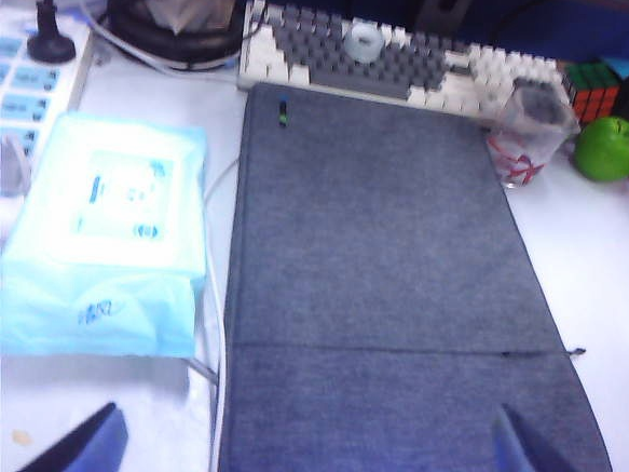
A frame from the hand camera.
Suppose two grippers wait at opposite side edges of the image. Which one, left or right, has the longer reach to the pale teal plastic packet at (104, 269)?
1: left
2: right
2
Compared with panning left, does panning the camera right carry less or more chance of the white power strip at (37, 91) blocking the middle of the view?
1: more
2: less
2
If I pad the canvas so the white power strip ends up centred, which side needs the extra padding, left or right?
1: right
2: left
2
